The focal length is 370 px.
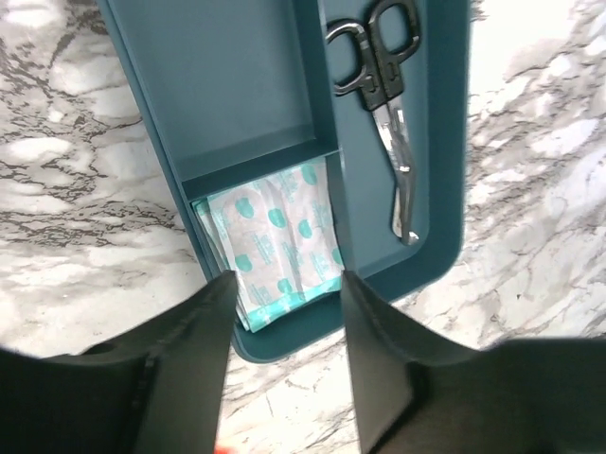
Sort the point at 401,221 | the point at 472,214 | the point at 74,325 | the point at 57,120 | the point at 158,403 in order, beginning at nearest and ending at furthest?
1. the point at 158,403
2. the point at 57,120
3. the point at 74,325
4. the point at 401,221
5. the point at 472,214

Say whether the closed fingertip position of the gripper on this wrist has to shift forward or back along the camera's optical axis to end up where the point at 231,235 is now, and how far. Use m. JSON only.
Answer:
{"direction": "forward", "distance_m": 0.042}

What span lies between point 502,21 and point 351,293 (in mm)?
204

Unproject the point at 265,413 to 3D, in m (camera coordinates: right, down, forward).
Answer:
(-0.030, 0.133, 0.269)

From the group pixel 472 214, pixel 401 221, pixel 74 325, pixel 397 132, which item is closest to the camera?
pixel 74 325

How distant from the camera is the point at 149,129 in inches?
5.30

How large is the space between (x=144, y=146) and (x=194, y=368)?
11.2 centimetres

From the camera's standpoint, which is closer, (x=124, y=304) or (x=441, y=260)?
(x=124, y=304)

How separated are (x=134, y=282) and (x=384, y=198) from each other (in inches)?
5.93

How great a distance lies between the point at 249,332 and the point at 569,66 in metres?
0.283

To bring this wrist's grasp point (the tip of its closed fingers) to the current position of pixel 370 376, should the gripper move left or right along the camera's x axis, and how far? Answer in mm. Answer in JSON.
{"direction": "right", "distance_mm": 21}

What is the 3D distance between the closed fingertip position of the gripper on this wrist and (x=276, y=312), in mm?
82

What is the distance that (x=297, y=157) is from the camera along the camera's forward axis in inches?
7.20

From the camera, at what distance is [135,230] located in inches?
6.93

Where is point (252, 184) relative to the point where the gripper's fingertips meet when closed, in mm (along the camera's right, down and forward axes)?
(-20, -42, 34)

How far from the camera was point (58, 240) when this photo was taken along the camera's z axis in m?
0.163

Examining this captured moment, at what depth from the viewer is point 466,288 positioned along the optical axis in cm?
31.4

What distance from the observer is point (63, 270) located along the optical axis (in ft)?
0.555

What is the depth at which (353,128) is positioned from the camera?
0.664ft

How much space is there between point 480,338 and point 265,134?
0.299 meters

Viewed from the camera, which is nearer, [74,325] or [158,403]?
[158,403]

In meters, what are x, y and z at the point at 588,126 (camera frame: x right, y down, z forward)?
(0.227, -0.085, 0.296)

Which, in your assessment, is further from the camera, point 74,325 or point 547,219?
point 547,219

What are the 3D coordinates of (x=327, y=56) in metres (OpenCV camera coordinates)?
(0.009, -0.075, 0.158)

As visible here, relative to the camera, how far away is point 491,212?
28.6 centimetres

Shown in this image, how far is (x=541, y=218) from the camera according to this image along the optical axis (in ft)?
1.047

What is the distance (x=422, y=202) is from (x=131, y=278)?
0.182 metres
